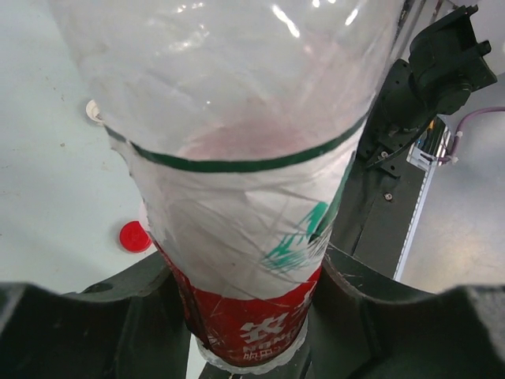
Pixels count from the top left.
TCP lateral offset to the round red plastic cap near (134, 238) ... left by 12.0 centimeters
forward end effector travel left to the round red plastic cap near (134, 238) ... 8.1 centimeters
